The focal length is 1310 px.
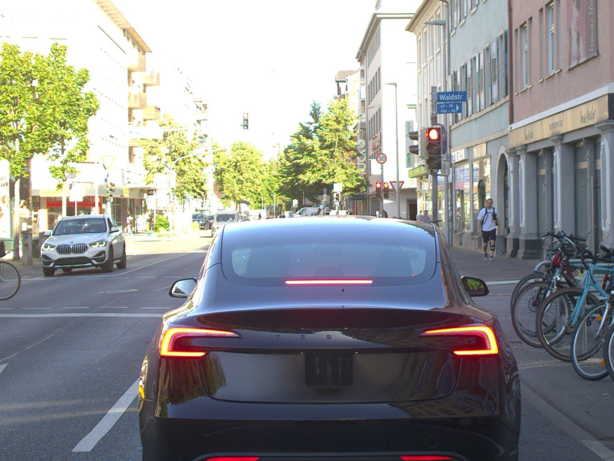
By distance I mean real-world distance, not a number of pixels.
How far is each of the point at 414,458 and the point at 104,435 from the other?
385 cm

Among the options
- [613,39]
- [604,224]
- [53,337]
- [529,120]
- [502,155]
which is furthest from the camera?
[502,155]

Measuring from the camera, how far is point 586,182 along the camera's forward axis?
32.2 metres

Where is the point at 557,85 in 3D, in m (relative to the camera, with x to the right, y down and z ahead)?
(6.55, -3.78, 34.34)

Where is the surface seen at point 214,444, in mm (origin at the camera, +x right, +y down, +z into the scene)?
(-403, 924, 5737)

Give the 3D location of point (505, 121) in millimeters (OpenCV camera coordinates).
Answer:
(6547, -3567, 43149)

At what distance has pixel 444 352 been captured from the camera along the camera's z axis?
575 centimetres

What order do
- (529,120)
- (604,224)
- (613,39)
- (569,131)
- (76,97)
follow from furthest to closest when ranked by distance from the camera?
(76,97) > (529,120) > (569,131) > (604,224) > (613,39)

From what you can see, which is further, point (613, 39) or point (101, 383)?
point (613, 39)

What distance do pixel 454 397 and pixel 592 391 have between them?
5251mm

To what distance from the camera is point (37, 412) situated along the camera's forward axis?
996cm

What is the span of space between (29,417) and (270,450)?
438 cm

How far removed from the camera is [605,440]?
8.60 meters

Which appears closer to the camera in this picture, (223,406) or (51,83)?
(223,406)

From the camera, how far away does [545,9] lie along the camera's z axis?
35.7 m

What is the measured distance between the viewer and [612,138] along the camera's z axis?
27888 millimetres

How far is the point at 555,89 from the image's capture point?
114 ft

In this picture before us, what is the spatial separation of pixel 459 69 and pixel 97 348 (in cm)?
4342

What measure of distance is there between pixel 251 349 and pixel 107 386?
5.91 meters

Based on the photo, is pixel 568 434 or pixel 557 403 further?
pixel 557 403

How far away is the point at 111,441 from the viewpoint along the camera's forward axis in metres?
8.72

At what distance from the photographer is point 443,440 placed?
5.67m

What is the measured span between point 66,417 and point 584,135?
23151 mm
